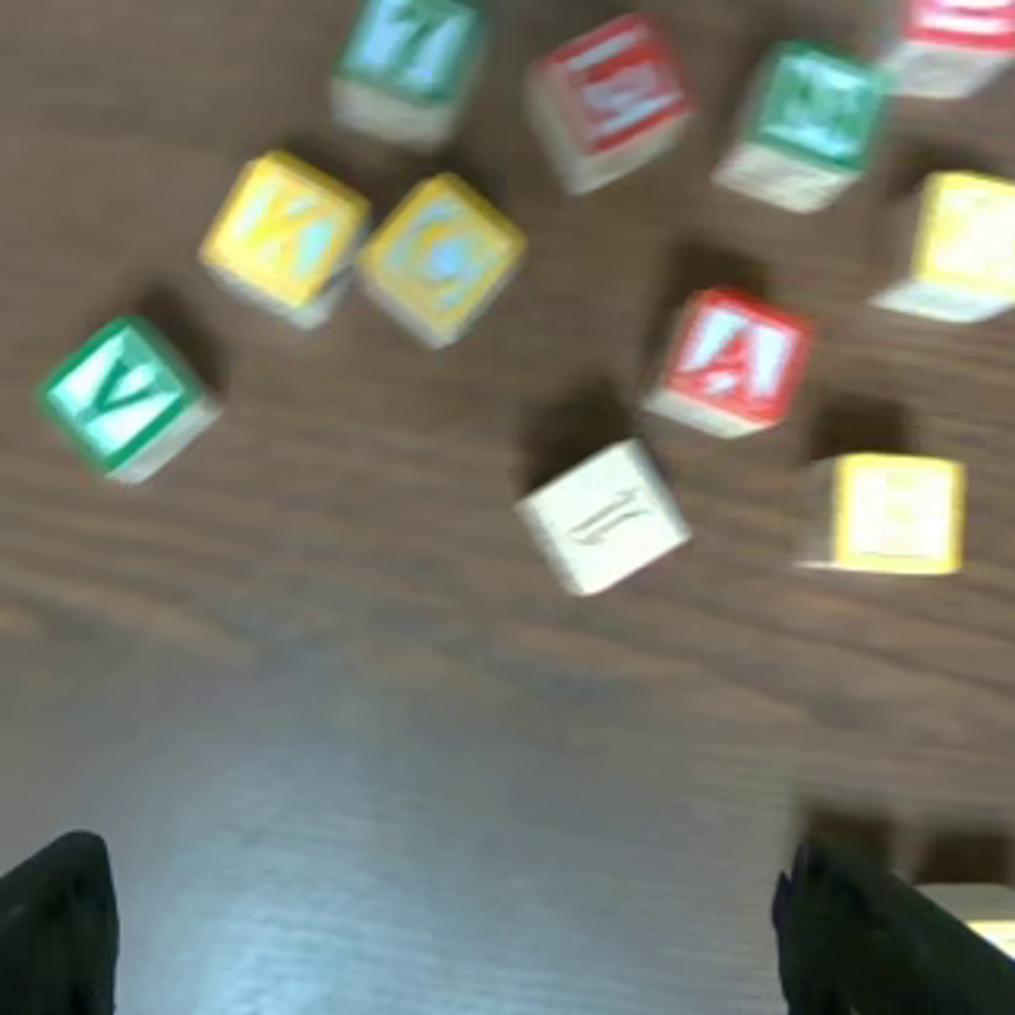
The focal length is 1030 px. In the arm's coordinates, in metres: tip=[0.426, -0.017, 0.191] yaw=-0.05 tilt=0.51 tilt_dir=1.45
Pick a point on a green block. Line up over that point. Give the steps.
Green block: pixel (124, 395)
Spot straight below the gripper: (405, 684)
Offset right in the picture ~ -0.073 m
Offset up in the picture ~ 0.075 m
Picture right, in the arm's axes = (cos(yaw), sin(yaw)) = (cos(-0.05), sin(-0.05)) = (0.999, -0.050)
Picture up, in the arm's axes = (-sin(yaw), cos(yaw)) = (0.050, 0.999)
Move = offset right * picture right + offset up * picture up = -0.073 * (0.999, -0.050) + 0.075 * (0.050, 0.999) = (-0.069, 0.079) m
New position = tip + move = (0.426, -0.017) + (-0.069, 0.079) = (0.357, 0.062) m
Distance to move = sqrt((-0.069)**2 + 0.079**2) = 0.105 m
Lined up before moving (within 0.02 m)? 0.105 >= 0.02, so no
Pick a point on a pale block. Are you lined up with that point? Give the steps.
Pale block: pixel (606, 515)
Spot straight below the gripper: (405, 684)
Offset right in the picture ~ 0.051 m
Offset up in the picture ~ 0.047 m
Picture right, in the arm's axes = (cos(yaw), sin(yaw)) = (cos(-0.05), sin(-0.05)) = (0.999, -0.050)
Picture up, in the arm's axes = (-sin(yaw), cos(yaw)) = (0.050, 0.999)
Move = offset right * picture right + offset up * picture up = 0.051 * (0.999, -0.050) + 0.047 * (0.050, 0.999) = (0.053, 0.044) m
New position = tip + move = (0.426, -0.017) + (0.053, 0.044) = (0.479, 0.027) m
Distance to move = sqrt(0.053**2 + 0.044**2) = 0.069 m
Lined up (within 0.02 m)? 0.069 >= 0.02, so no
